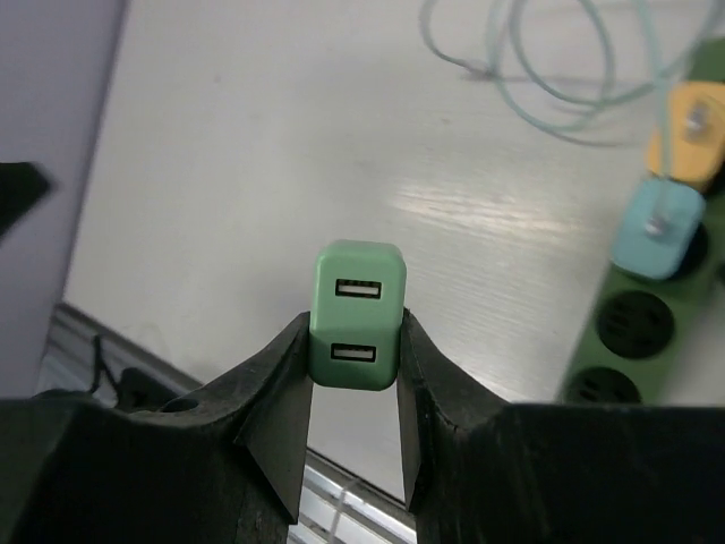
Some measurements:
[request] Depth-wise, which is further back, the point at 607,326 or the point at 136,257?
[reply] point at 136,257
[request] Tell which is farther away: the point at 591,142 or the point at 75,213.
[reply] point at 75,213
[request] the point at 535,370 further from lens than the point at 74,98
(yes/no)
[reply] No
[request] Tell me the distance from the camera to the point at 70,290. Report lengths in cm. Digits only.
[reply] 60.8
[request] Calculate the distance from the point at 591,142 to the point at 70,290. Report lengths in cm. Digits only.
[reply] 65.2
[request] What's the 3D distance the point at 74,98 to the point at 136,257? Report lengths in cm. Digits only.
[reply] 24.2
